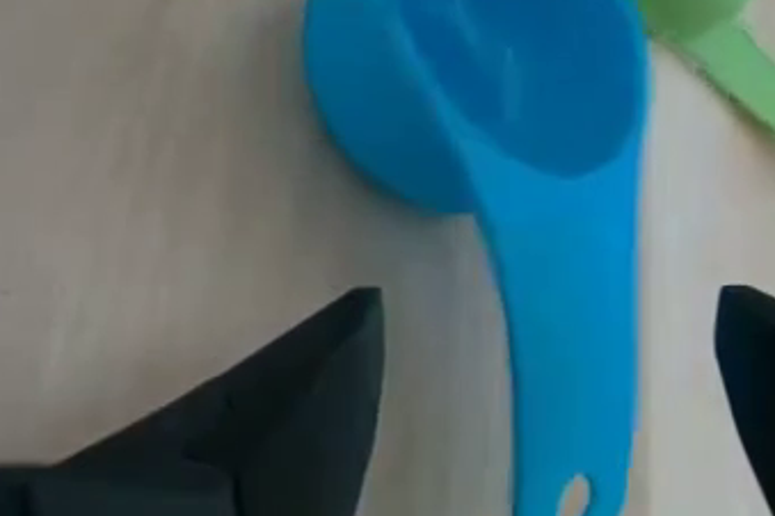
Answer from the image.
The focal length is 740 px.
- How far am I from the light blue measuring cup located at (485,49), measured at the fingertips?
- 8.4 centimetres
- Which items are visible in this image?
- Blue scoop, partial green scoop-like item, dark gripper fingers, pale surface
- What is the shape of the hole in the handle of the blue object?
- An elongated oval
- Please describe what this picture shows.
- A blue plastic scoop with a handle lies on a pale surface between two dark gripper fingers, with part of a green item visible in the upper right corner.
